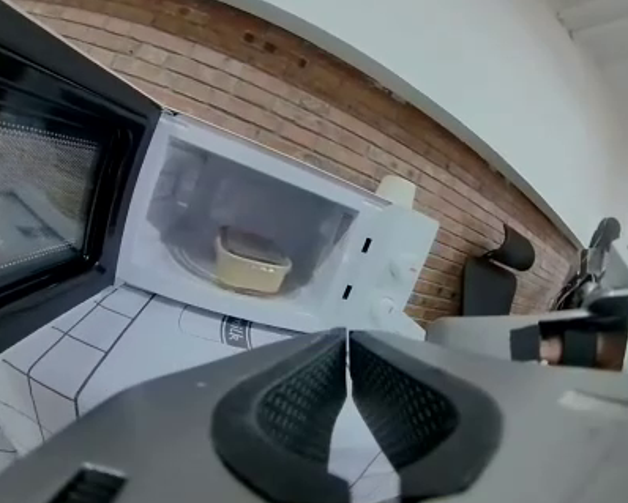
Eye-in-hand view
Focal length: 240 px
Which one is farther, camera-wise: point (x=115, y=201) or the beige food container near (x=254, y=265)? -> The beige food container near (x=254, y=265)
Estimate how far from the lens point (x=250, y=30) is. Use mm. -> ~553 mm
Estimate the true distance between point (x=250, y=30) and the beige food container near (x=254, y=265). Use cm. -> ~74.9 cm
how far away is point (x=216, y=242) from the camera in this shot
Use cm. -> ~35.1 cm
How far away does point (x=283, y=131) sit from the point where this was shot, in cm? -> ~67.9 cm
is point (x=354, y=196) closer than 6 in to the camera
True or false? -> False
